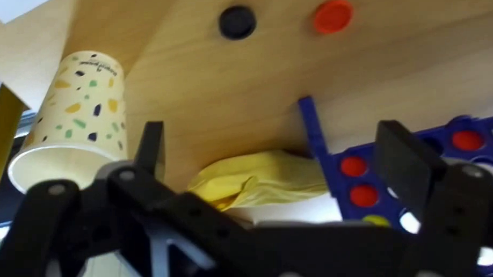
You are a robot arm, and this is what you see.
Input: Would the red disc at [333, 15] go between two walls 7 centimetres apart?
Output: yes
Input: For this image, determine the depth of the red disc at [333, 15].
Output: 32.7 centimetres
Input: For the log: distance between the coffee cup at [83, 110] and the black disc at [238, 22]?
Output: 14.1 centimetres
